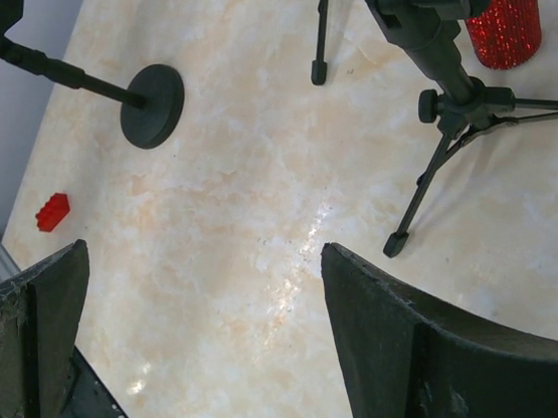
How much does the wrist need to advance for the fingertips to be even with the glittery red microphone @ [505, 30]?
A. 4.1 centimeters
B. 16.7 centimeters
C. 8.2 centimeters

B

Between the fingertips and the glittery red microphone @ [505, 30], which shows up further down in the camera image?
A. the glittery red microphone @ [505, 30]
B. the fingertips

B

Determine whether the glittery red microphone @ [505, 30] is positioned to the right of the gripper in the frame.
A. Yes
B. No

A

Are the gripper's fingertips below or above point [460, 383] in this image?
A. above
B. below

A

